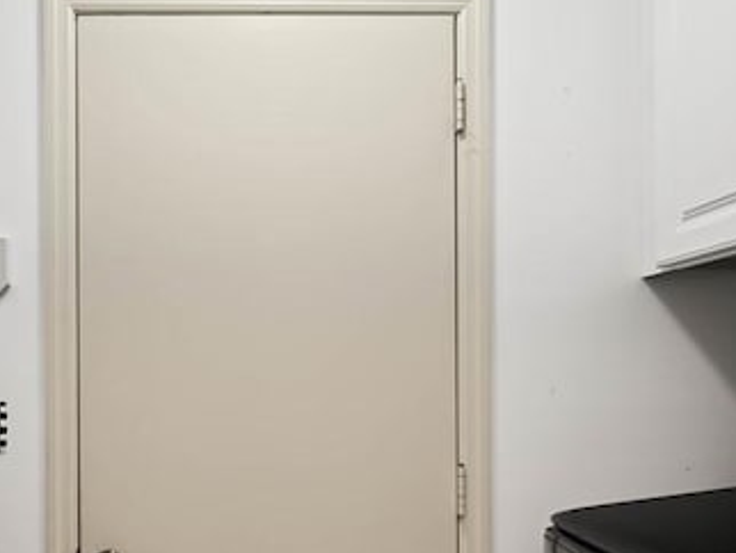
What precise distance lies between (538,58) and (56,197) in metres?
0.96

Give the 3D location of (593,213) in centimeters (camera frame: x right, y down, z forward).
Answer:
(43, -11, 158)

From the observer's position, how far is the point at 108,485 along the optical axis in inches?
53.4

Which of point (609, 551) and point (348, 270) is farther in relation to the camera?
point (348, 270)

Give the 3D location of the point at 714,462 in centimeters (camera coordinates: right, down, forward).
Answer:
(67, 37, 156)

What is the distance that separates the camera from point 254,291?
1436 mm

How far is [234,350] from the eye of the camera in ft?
4.65

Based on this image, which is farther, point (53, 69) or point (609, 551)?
point (53, 69)

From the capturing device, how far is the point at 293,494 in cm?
140

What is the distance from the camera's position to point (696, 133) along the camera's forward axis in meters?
1.42

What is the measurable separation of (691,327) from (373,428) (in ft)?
2.16

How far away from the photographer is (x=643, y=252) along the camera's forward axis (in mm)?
1584

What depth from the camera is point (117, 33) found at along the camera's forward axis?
58.0 inches

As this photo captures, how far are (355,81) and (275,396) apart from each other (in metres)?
0.61

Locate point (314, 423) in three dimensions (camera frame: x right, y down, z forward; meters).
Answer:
(-0.10, 0.28, 1.42)

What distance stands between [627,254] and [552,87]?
35 cm

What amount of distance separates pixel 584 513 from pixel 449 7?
97 centimetres

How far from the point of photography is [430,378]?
1.47 meters

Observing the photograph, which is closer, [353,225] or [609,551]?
[609,551]

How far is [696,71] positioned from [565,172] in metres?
0.27

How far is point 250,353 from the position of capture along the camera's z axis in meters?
1.42
